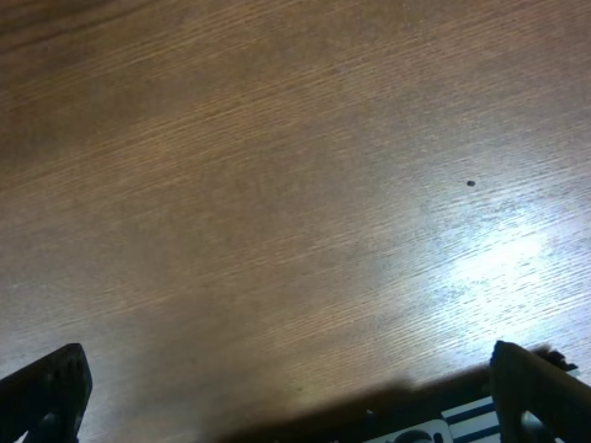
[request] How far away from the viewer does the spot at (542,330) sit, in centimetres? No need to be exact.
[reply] Looks like 30 centimetres.
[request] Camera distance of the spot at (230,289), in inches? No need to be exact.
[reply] Looks like 11 inches.
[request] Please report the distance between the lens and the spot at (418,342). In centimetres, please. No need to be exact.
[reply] It's roughly 30 centimetres from the lens.
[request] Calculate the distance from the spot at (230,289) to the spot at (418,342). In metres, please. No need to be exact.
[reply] Straight line: 0.14 metres.
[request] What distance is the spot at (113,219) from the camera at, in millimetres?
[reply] About 263 millimetres.
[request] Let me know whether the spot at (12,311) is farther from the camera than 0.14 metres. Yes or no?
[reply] yes
